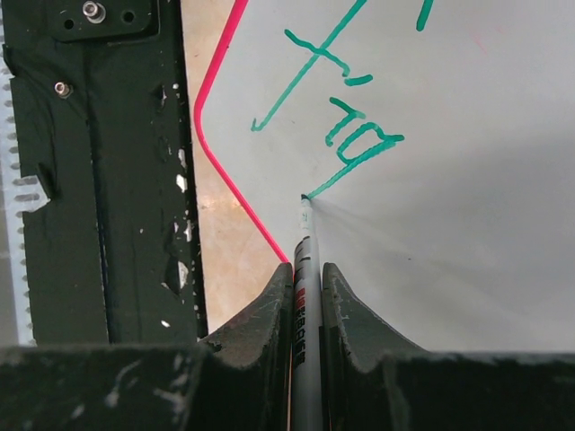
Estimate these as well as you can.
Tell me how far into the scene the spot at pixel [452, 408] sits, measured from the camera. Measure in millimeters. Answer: approximately 29 millimeters
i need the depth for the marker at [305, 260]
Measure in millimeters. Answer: approximately 139 millimeters
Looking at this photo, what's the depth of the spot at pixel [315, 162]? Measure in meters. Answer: approximately 0.178 meters
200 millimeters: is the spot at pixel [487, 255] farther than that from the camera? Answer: no
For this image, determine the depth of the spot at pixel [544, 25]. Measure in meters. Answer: approximately 0.095 meters
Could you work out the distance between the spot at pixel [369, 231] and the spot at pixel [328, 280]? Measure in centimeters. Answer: approximately 6.4 centimeters
